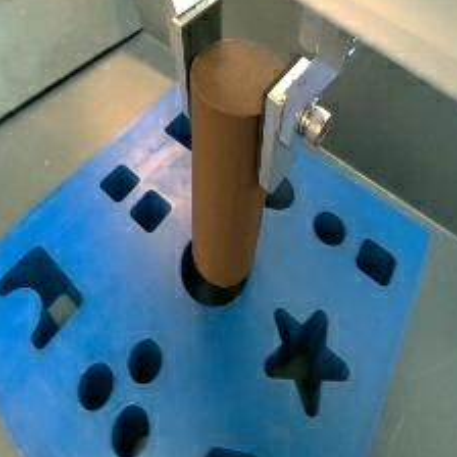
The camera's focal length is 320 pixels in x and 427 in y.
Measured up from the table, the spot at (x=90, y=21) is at 24 millimetres.
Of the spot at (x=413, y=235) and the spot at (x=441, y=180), the spot at (x=441, y=180) is lower.
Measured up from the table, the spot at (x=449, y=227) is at 0 millimetres.
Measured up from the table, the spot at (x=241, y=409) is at 48 millimetres.
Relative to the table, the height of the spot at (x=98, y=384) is 34 millimetres.
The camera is 219 millimetres above the table.
